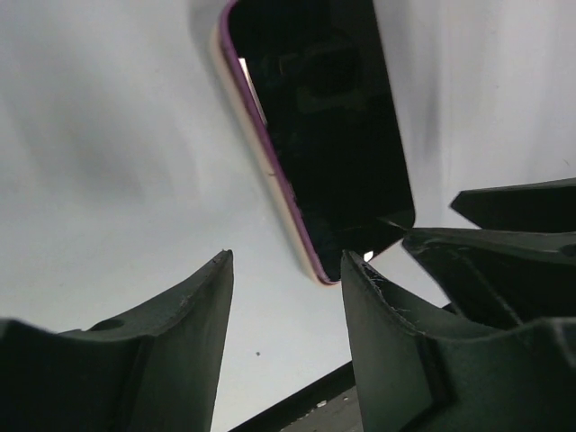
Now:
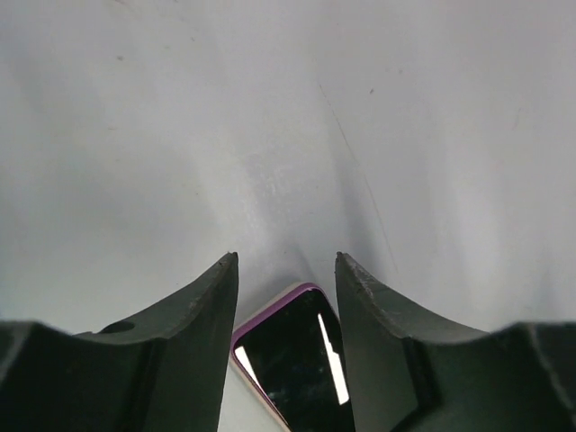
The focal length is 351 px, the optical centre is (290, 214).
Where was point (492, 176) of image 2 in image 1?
out of view
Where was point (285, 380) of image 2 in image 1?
[297, 118]
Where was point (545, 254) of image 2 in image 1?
out of view
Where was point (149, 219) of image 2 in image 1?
out of view
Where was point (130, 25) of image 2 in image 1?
out of view
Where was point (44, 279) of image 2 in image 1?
out of view
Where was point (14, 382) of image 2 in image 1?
on the gripper
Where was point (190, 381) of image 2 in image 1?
on the gripper
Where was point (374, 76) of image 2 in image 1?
out of view
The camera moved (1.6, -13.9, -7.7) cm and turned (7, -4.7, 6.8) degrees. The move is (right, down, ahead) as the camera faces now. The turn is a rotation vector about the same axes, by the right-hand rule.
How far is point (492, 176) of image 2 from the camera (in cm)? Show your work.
In image 1: out of view, so can't triangulate
Depth ≈ 31.9 cm
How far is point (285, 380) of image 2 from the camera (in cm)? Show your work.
In image 1: (297, 118)
Lens distortion: small
Without the rotation = (297, 118) rotated by (-7, 4.7, -6.8) degrees = (317, 161)
Disparity in y = 161 − 380 = -219 px
Pixels from centre = 161 − 214 = -53 px
Depth = (focal length × move down − pixels from centre × move ahead) ÷ disparity = (351 × (-13.9) − (-53) × (-7.7)) ÷ (-219) = (-4878.9 − 408.1) ÷ (-219) = -5287 ÷ (-219) = 24.1 cm
